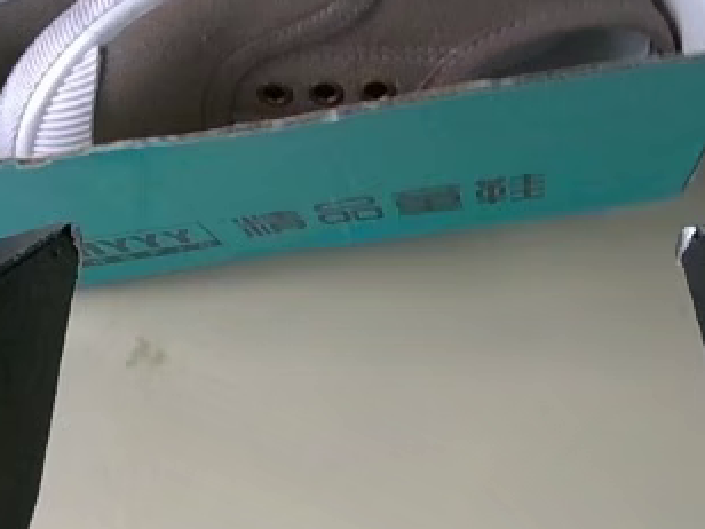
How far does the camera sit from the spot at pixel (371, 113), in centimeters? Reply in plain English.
The estimated depth of the spot at pixel (371, 113) from the camera is 17 cm.
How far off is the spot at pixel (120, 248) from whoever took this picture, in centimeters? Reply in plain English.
The range from the camera to the spot at pixel (120, 248) is 22 cm.
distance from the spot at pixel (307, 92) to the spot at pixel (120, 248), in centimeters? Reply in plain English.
Going straight from the spot at pixel (307, 92) to the spot at pixel (120, 248) covers 6 cm.
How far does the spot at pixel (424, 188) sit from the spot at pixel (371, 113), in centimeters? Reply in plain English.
The 3D distance between the spot at pixel (371, 113) and the spot at pixel (424, 188) comes to 4 cm.
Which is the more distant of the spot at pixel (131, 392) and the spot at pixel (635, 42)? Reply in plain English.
Looking at the spot at pixel (131, 392) and the spot at pixel (635, 42), the one further back is the spot at pixel (131, 392).
